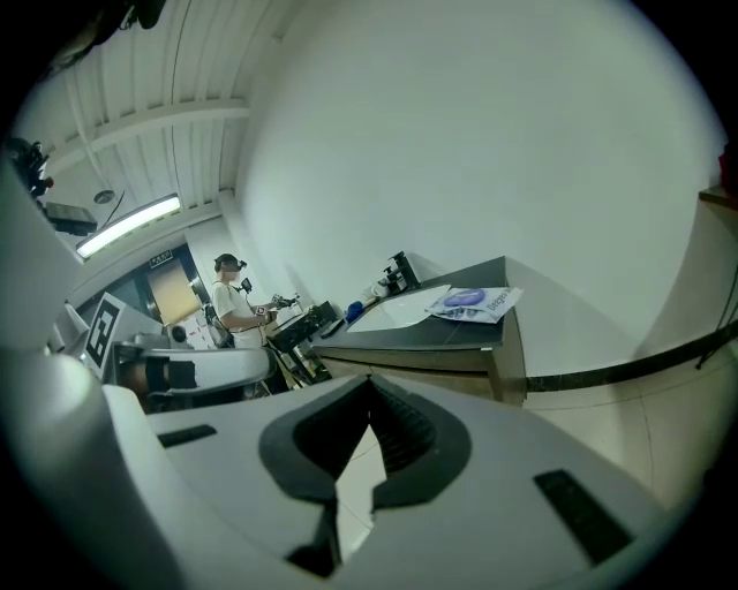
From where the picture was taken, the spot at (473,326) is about 0.305 m away.
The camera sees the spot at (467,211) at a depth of 0.570 m.
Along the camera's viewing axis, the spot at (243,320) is 1.321 m out.
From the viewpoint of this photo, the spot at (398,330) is 0.483 m away.
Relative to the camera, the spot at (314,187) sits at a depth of 1.010 m.
